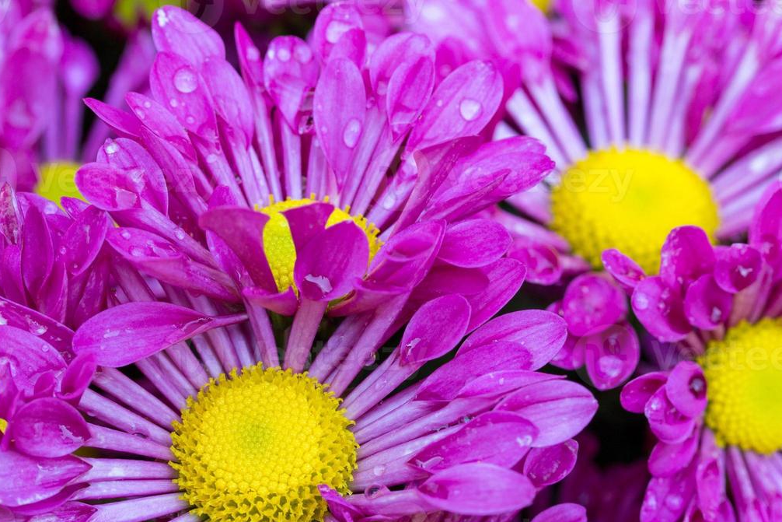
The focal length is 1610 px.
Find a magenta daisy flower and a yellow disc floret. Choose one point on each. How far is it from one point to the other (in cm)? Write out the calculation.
Magenta daisy flower: at (246, 461), depth ≈ 13.7 cm
Yellow disc floret: at (263, 452), depth ≈ 13.7 cm
Difference in the image plane ≈ 0.2 cm
Depth difference = 13.7 − 13.7 = 0.0 cm
Distance = √(difference in the image plane² + depth difference²) = √(0.2² + 0.0²) = 0.2 cm
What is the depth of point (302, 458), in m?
0.137
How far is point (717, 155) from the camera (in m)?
0.175
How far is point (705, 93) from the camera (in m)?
0.173
